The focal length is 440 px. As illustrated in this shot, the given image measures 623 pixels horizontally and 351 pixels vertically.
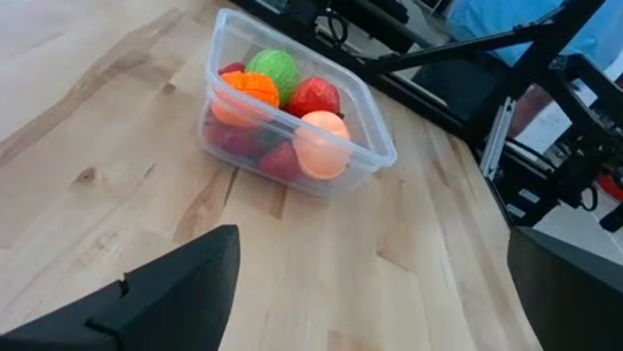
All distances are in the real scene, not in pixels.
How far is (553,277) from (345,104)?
365mm

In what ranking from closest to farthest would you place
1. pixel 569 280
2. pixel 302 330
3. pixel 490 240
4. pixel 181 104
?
pixel 569 280, pixel 302 330, pixel 181 104, pixel 490 240

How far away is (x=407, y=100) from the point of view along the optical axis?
696 millimetres

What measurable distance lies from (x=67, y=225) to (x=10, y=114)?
0.083m

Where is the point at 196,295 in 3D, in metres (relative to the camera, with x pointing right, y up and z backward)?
(-0.021, -0.022, -0.083)

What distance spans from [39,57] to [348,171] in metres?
0.233

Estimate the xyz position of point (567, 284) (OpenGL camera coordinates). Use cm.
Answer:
(5.0, -2.1, -8.2)

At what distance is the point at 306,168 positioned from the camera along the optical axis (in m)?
0.341

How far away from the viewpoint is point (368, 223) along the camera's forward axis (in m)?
0.361

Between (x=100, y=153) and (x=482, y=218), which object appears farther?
(x=482, y=218)

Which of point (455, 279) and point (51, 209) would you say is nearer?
point (51, 209)

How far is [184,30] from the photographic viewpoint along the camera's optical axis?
0.439 metres

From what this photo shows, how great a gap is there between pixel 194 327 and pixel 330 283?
0.711ft

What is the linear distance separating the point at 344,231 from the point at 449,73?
1.736 ft

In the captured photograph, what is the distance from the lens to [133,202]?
0.258 meters

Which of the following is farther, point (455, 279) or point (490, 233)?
point (490, 233)

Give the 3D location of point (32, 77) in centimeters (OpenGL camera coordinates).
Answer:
(-17.8, 6.3, -28.6)

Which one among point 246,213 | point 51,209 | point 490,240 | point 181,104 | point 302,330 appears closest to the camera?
point 51,209

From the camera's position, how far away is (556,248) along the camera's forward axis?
0.087 m

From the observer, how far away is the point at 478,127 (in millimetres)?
740

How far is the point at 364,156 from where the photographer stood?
0.342 metres

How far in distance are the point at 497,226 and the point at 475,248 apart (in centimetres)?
7.6

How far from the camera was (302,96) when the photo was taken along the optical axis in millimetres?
400
